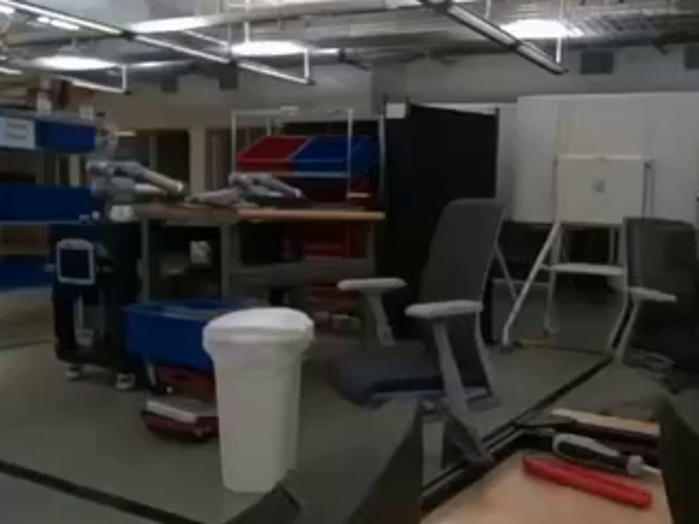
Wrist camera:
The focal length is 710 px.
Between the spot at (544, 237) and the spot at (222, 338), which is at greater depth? The spot at (544, 237)
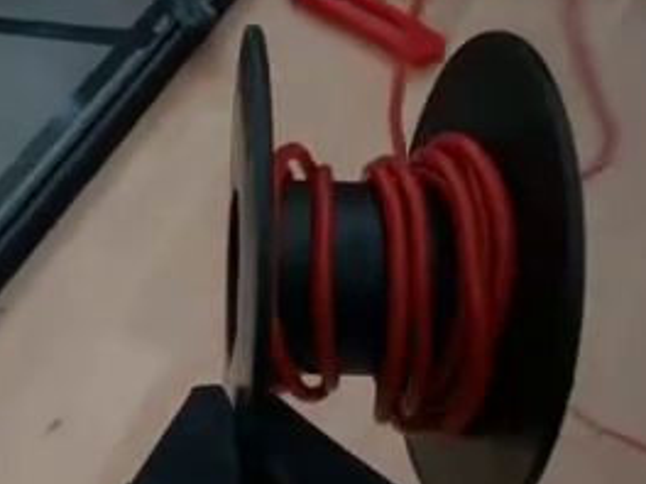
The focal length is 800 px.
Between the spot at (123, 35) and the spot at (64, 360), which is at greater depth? The spot at (123, 35)
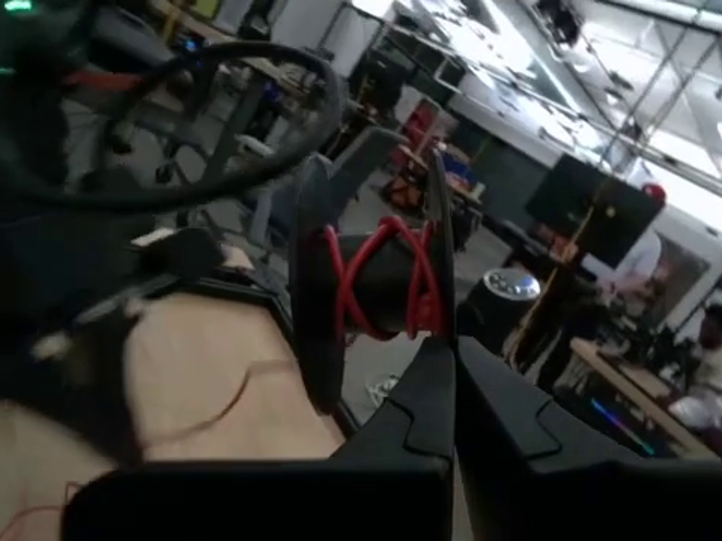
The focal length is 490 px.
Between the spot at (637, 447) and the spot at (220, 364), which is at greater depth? The spot at (637, 447)
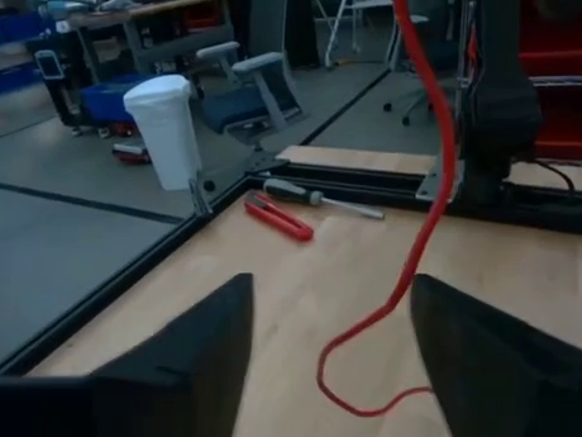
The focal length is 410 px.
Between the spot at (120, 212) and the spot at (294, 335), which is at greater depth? The spot at (120, 212)
